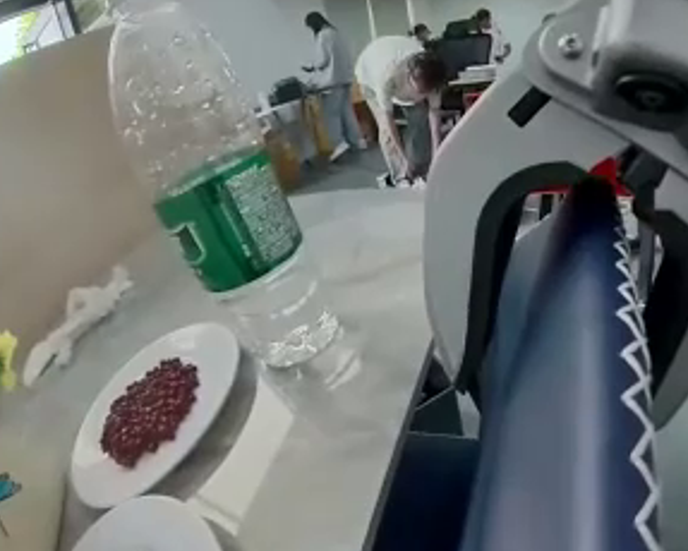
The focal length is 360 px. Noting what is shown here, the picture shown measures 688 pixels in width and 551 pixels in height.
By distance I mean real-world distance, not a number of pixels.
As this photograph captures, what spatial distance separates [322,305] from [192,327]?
0.14m

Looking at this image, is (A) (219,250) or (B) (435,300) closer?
(B) (435,300)

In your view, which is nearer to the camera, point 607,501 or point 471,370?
point 607,501

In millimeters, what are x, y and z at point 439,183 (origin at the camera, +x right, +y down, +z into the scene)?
(31, -33, 129)

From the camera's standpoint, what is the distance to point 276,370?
0.25 metres

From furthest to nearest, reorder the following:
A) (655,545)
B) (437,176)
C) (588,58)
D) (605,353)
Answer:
(437,176), (588,58), (605,353), (655,545)

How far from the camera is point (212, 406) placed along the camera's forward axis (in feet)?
0.76

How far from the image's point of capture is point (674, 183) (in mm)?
89

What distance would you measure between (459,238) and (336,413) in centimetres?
12.2

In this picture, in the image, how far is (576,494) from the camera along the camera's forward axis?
4.4cm

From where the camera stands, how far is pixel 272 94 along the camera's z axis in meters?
4.01

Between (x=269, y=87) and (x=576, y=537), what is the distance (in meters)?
4.59

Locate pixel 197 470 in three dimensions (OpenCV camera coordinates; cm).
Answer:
(-9.3, 10.5, 20.3)

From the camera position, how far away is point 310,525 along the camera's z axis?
146mm

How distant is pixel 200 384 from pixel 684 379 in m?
0.29

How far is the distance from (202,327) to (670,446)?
3.505 ft

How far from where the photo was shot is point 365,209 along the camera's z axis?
0.45 metres

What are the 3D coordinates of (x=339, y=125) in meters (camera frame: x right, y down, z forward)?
(-0.117, -1.645, 4.262)

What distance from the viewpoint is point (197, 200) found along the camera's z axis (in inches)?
7.37

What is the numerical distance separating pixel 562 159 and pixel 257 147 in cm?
14.8

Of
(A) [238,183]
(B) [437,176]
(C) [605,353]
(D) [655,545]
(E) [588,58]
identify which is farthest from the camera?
(A) [238,183]

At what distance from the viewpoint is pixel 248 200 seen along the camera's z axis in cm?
19.5

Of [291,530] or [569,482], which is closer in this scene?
[569,482]
